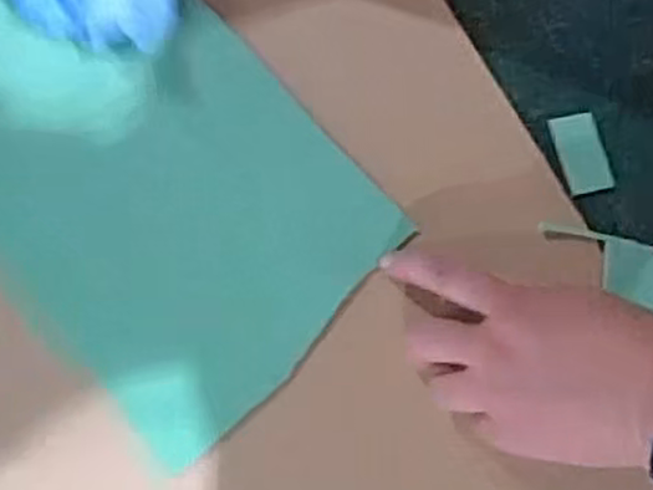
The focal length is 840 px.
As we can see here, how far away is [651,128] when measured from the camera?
0.479 meters

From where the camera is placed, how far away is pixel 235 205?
1.439 feet

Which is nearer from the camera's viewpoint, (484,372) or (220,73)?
(484,372)

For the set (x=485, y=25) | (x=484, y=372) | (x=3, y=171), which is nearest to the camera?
(x=484, y=372)

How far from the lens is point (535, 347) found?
379mm

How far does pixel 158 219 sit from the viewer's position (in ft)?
1.418

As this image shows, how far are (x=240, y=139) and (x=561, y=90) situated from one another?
0.182 m

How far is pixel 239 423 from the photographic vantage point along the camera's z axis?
42.4cm

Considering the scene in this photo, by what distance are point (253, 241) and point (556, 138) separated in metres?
0.178

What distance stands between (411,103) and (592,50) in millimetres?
109

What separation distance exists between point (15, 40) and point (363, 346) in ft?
0.817

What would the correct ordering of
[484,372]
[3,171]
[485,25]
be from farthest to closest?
[485,25] > [3,171] > [484,372]

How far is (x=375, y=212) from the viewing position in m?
0.446

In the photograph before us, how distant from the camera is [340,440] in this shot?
430 millimetres

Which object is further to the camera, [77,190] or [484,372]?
[77,190]

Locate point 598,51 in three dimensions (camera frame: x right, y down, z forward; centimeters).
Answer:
(15.3, -10.9, 48.3)

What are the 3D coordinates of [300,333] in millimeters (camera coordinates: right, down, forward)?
(-14, 45, 433)

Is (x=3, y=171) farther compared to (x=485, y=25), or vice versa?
(x=485, y=25)

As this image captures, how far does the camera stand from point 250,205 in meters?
0.440

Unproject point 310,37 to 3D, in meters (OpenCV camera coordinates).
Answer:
(-0.009, -0.115, 0.464)

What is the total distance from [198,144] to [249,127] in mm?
29

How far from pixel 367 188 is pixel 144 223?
11.9cm

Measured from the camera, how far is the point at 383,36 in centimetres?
47.0
